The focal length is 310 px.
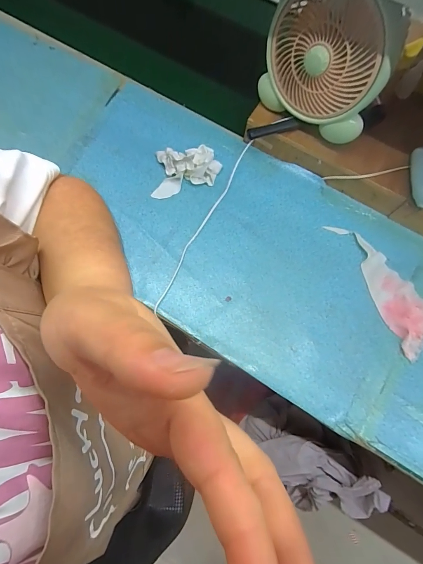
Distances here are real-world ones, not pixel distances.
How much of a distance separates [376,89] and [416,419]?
0.556 metres

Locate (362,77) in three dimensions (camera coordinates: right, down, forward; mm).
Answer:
(230, -313, 513)

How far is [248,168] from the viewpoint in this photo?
686mm

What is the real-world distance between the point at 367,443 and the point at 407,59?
2.519 feet

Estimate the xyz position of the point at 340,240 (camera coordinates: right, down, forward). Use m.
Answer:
(0.261, -0.081, 0.649)

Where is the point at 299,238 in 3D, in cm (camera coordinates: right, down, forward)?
(17.9, -8.7, 65.2)

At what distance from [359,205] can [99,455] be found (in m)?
0.670

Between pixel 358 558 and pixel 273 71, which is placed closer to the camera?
pixel 273 71

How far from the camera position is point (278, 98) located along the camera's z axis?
0.634 m

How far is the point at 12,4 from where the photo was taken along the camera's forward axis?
98.2 centimetres

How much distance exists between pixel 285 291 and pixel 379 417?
279 mm

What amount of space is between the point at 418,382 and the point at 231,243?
0.432 metres

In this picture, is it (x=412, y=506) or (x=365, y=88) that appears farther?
(x=412, y=506)

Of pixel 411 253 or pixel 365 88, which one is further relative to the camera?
pixel 411 253

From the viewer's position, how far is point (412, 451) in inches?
21.13

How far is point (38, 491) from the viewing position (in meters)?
0.162

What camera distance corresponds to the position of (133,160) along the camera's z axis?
2.277 feet

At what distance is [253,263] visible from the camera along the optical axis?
2.064ft

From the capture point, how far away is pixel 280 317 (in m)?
0.600

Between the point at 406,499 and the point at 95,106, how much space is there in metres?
1.645

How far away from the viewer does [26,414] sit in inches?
6.36

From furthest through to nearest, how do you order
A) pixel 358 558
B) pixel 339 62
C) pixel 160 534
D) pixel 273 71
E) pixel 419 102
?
1. pixel 358 558
2. pixel 419 102
3. pixel 273 71
4. pixel 339 62
5. pixel 160 534

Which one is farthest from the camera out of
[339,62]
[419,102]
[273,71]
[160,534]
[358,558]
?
[358,558]
